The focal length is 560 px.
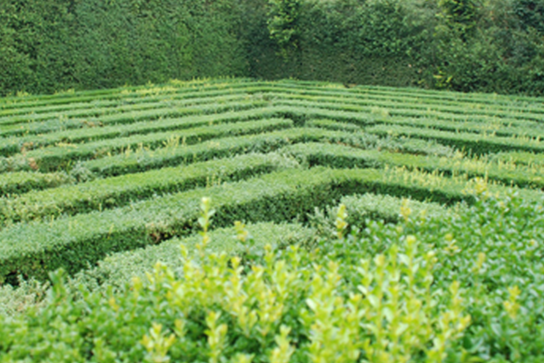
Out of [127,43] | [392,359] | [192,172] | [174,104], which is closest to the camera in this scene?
[392,359]

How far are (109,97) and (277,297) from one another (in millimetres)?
12633

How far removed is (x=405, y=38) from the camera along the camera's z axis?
18494 mm

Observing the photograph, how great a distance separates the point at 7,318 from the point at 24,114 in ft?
28.3

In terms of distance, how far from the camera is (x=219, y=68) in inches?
819

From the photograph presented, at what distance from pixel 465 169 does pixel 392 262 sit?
13.8 ft

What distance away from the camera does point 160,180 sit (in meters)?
6.39

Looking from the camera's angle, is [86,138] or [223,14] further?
[223,14]

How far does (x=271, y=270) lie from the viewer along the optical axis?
10.4 feet

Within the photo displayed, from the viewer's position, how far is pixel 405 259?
2871mm

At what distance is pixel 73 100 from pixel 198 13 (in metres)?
7.44

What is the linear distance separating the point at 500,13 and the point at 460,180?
1294 centimetres

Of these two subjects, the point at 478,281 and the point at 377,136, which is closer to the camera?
the point at 478,281

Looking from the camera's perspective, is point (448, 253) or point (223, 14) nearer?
point (448, 253)

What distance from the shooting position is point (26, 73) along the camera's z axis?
15538 millimetres

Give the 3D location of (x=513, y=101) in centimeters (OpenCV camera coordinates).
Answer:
(610, -205, 1424)

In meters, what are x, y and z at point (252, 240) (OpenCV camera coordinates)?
(-0.17, 0.50, 4.77)

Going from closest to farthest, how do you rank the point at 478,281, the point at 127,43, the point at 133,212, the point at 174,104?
the point at 478,281
the point at 133,212
the point at 174,104
the point at 127,43

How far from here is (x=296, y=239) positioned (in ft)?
16.2

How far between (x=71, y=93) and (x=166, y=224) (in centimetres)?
1145

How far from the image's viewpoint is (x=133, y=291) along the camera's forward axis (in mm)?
3077

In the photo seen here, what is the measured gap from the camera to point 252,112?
10.8 m

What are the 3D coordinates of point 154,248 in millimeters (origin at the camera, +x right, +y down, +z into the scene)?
(-999, 561, 4711)
